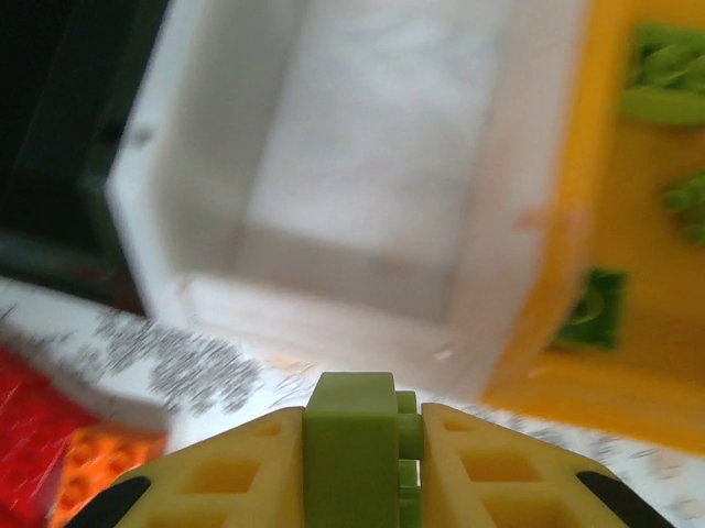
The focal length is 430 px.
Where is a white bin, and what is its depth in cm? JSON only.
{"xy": [297, 315], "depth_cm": 14.9}
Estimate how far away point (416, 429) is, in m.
0.083
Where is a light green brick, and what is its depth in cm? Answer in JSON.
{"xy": [349, 422], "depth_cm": 8.4}
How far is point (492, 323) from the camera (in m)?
0.121
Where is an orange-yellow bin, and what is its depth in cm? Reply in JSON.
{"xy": [574, 220], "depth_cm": 10.9}
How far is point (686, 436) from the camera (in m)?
0.139
